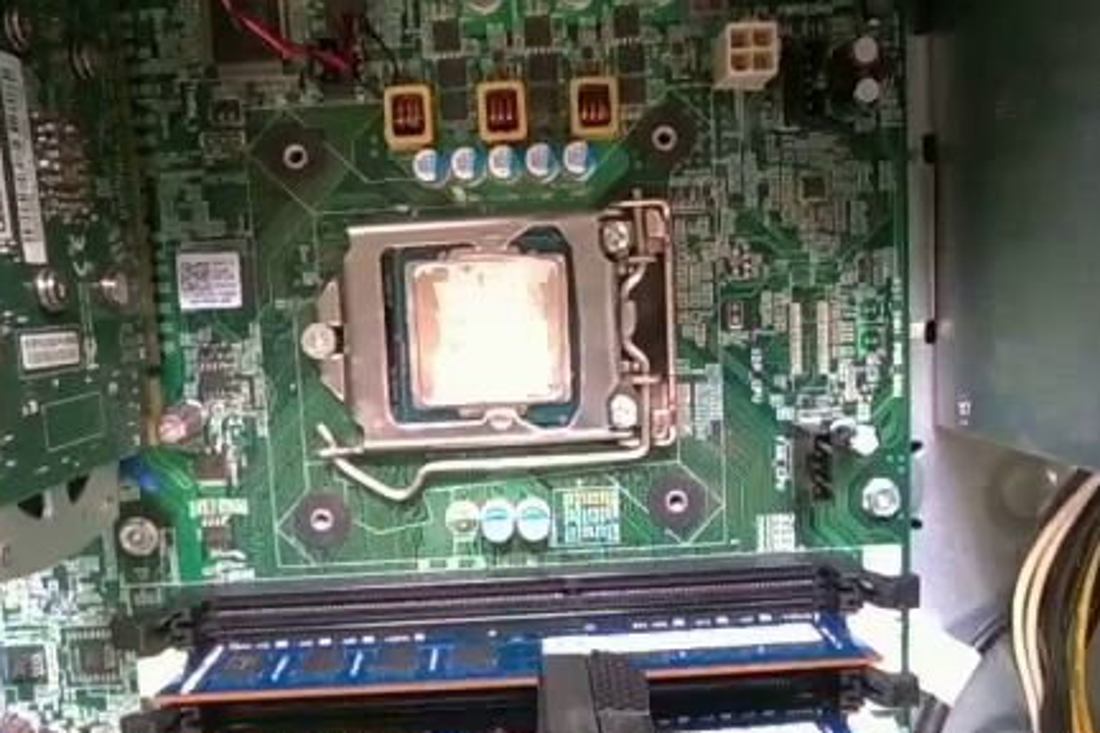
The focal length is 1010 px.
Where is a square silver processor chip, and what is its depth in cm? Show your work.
Pixel: (487, 314)
Endpoints: (407, 335), (570, 326)
Size in the image = √((570 - 407)² + (335 - 326)²) = 163 px
Physical size ≈ 3.3 cm
Depth = focal length · physical size / size in the image = 1010 · 3.3 / 163 = 20.4 cm
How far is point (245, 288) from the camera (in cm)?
20.8
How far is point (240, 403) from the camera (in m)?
0.211
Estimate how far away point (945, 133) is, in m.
0.209
